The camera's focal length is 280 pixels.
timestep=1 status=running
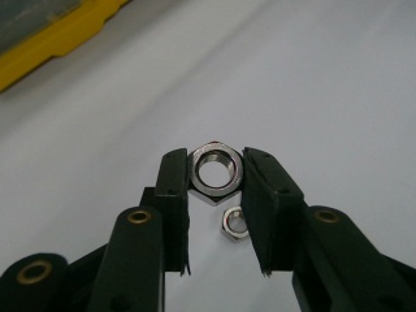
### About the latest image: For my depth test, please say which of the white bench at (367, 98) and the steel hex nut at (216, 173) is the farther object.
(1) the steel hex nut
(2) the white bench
(2)

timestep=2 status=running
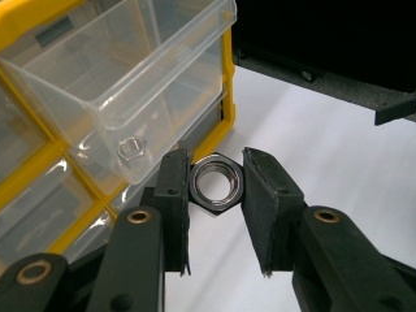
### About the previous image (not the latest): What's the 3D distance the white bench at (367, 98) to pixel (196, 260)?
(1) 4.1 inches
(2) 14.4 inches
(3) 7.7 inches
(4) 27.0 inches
(3)

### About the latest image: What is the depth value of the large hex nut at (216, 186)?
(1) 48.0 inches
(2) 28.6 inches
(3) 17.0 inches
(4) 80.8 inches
(3)

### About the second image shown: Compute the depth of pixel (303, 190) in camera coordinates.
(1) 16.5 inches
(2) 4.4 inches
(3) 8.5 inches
(1)

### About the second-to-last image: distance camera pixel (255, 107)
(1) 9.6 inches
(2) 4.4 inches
(1)

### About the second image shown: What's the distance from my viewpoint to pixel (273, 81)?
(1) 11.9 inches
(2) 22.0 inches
(2)

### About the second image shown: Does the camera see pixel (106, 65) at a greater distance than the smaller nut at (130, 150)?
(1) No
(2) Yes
(2)

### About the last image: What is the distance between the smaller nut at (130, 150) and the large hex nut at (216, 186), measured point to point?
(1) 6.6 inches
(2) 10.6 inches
(2)

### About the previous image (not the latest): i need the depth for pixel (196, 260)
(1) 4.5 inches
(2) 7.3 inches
(2)

